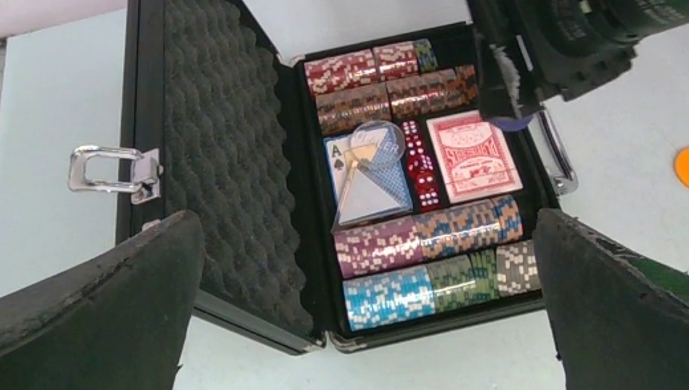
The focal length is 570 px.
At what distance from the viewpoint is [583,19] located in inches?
11.93

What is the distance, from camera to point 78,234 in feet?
1.842

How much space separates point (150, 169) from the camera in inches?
11.09

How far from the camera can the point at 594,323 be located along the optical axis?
11.0cm

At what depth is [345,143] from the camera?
20.88 inches

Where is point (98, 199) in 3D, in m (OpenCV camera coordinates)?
(-0.242, 0.004, 0.577)

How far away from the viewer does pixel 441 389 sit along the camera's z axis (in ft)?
1.480

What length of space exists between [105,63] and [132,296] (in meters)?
0.626

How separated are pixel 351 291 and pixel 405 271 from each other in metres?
0.046

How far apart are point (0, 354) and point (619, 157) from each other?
54.2cm

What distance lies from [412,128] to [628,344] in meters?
0.449

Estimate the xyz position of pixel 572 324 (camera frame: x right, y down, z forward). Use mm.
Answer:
(49, 27, 121)

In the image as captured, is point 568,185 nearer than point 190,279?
No

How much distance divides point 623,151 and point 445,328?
0.245 m

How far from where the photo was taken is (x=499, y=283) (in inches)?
17.36

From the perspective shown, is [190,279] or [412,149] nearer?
[190,279]

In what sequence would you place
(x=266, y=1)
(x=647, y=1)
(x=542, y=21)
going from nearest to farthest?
(x=647, y=1) < (x=542, y=21) < (x=266, y=1)

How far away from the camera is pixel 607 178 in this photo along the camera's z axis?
51.2 cm

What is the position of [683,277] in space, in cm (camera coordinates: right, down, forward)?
(5.8, 1.4, 9.6)

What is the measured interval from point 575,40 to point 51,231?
0.500 m

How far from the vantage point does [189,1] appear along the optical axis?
41.6cm

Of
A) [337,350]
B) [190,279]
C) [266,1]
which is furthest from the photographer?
[266,1]

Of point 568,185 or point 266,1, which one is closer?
point 568,185
